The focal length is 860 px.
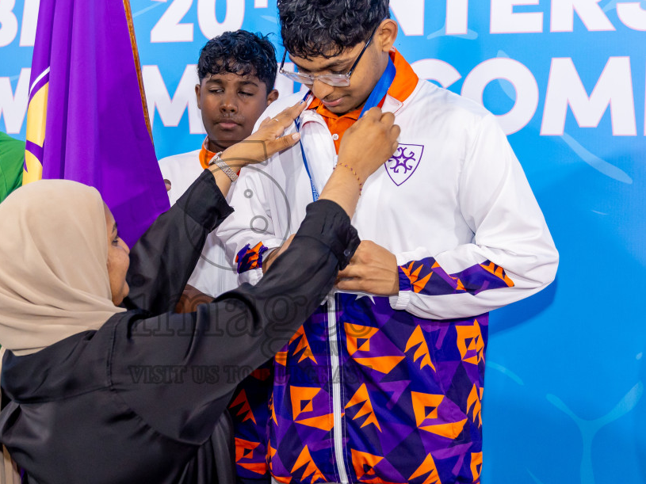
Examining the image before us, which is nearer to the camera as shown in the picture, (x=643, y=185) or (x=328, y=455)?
(x=328, y=455)

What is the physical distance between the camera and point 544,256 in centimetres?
167

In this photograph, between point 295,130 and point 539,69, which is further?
point 539,69

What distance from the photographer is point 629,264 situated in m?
2.31

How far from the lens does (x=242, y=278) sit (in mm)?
1863

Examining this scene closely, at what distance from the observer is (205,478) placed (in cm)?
148

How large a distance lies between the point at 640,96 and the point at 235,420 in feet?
4.32

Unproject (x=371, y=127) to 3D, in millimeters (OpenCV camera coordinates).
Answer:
(90, -218, 1651)

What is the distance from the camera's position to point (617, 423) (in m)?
2.34

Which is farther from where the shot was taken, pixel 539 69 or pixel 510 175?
pixel 539 69

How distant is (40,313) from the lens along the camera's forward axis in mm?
1305

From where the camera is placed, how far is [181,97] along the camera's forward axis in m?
2.55

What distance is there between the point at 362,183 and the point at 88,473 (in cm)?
71

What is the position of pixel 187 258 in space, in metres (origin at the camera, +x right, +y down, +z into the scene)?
(-0.27, 0.03, 1.67)

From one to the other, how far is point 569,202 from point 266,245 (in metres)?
0.95

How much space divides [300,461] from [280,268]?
0.51m

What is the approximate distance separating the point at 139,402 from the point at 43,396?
0.17 metres

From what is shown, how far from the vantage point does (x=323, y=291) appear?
142cm

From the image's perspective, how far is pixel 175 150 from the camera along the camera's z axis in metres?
2.58

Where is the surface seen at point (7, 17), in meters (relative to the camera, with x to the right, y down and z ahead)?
(-0.99, -0.71, 2.65)

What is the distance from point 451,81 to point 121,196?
98cm
